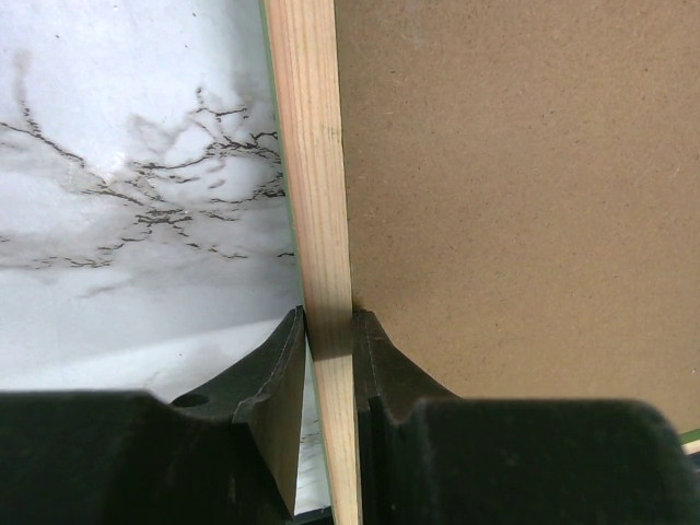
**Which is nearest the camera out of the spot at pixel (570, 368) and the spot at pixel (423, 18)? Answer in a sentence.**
The nearer one is the spot at pixel (423, 18).

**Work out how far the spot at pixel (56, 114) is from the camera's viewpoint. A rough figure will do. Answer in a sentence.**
The depth is 11 cm.

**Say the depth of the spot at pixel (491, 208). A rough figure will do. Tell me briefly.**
Around 15 cm.

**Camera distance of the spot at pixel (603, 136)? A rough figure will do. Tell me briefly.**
About 15 cm from the camera.

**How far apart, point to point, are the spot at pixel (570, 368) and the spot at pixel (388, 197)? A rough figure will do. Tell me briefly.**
Roughly 14 cm in a straight line.

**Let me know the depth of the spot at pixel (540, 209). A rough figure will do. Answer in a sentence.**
It's 16 cm away.

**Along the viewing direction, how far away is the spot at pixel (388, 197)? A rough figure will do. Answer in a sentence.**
Its depth is about 14 cm.

